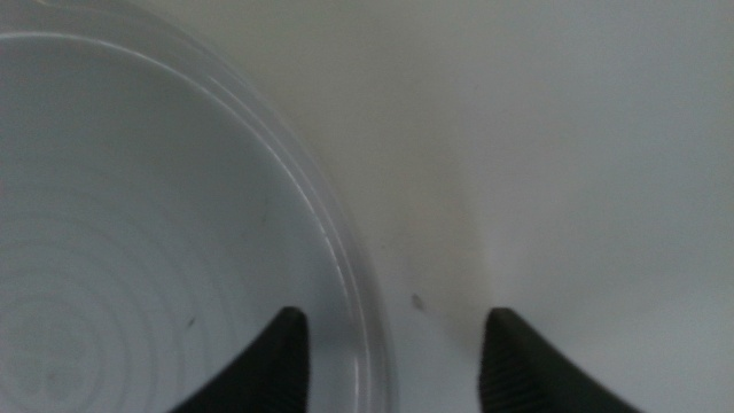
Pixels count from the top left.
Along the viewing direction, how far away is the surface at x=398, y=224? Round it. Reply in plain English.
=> From where the picture was taken, the surface at x=398, y=224 is about 13 cm away.
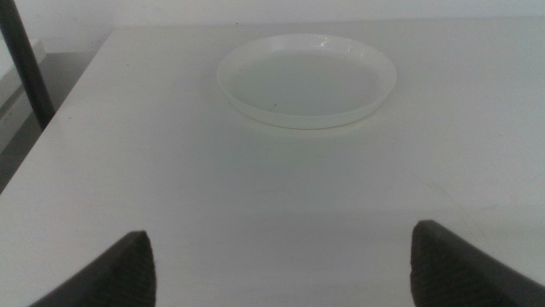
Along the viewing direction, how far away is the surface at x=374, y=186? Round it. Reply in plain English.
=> From where the picture was taken, the surface at x=374, y=186 is about 32 cm away.
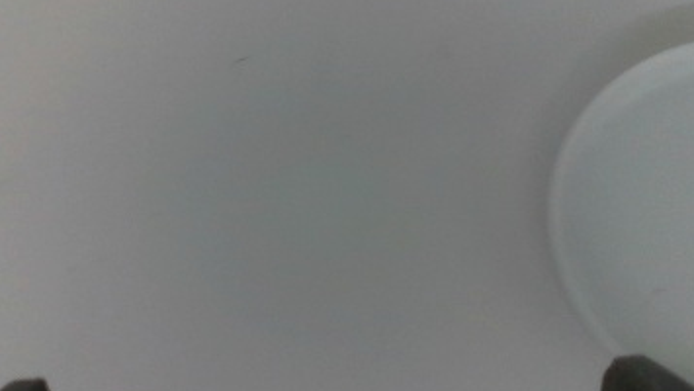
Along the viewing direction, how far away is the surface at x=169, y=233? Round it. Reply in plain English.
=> From where the picture was taken, the surface at x=169, y=233 is about 47 cm away.
